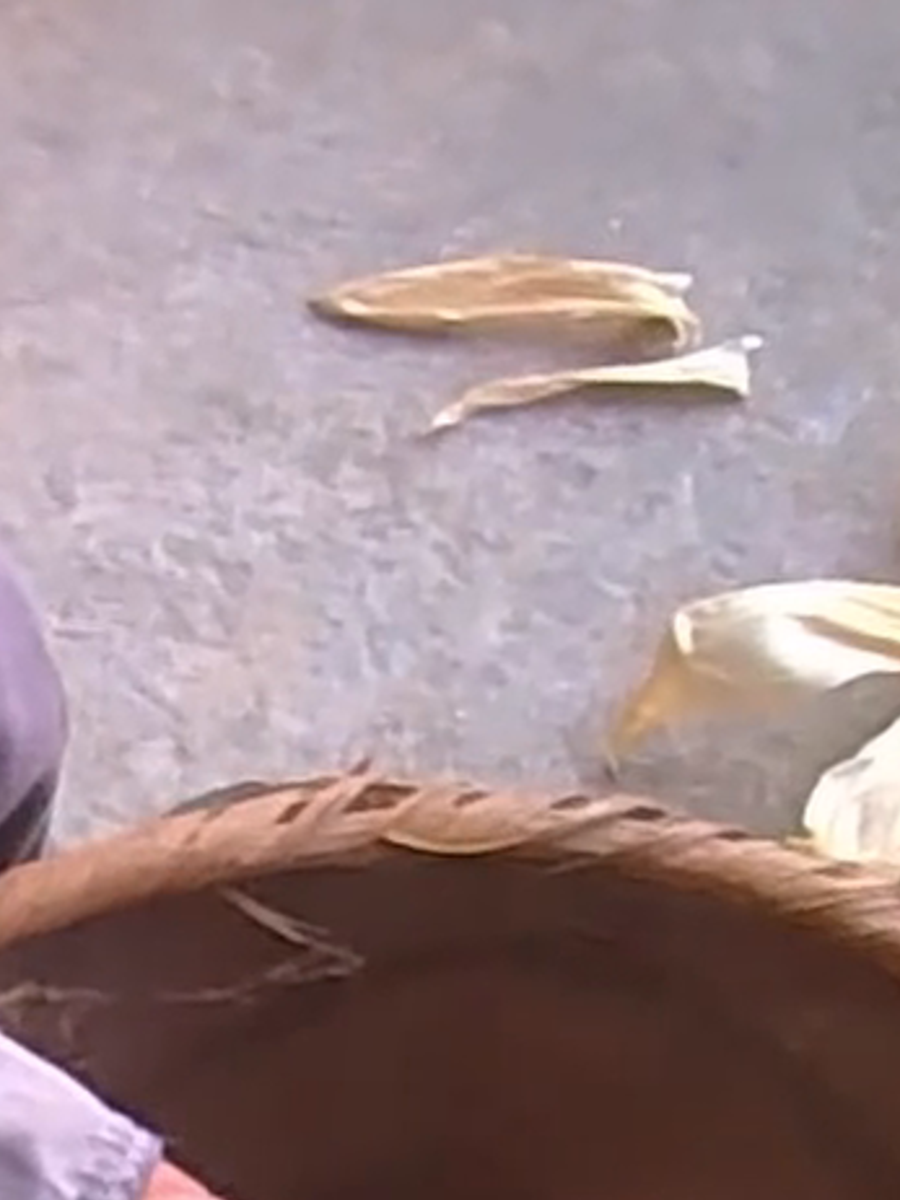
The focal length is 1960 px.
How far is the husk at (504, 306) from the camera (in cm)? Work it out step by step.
Edge pixels: (311, 297), (699, 323)
Physical span ≈ 22.1 cm
Span in the image = √((699 - 311)² + (323 - 297)²) = 389 px
Depth = focal length · physical span / span in the image = 1960 · 22.1 / 389 = 111.4 cm
